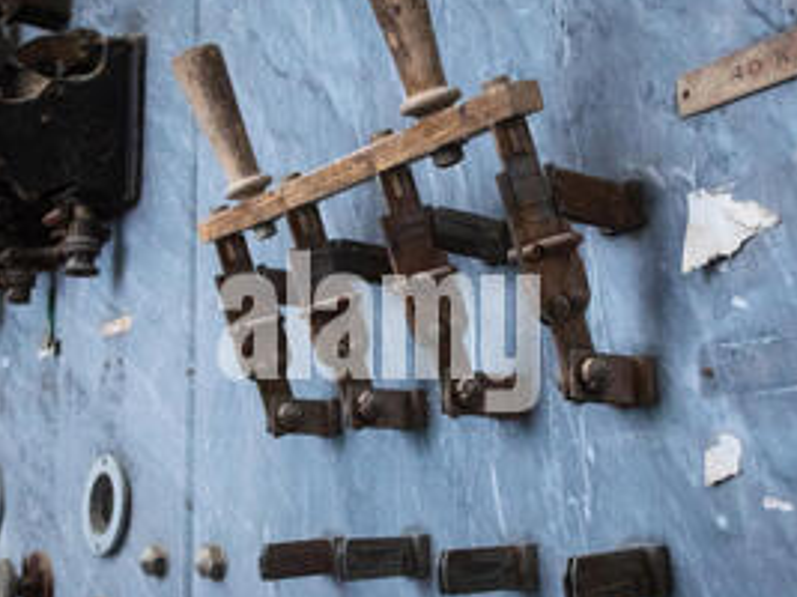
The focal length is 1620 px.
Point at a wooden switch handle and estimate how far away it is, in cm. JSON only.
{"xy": [401, 10], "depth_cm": 78.1}
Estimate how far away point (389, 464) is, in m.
0.94
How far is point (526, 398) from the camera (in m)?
0.84
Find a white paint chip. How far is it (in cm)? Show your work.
Position in the image: (720, 228)
Edge pixels: (685, 246), (762, 207)
Apparent size = sqrt((762 - 685)^2 + (246 - 207)^2) = 86 px
Physical size: about 4.1 cm
Distance from the camera = focal length * physical size / apparent size = 1620 * 4.1 / 86 = 77.2 cm
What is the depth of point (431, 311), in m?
0.81
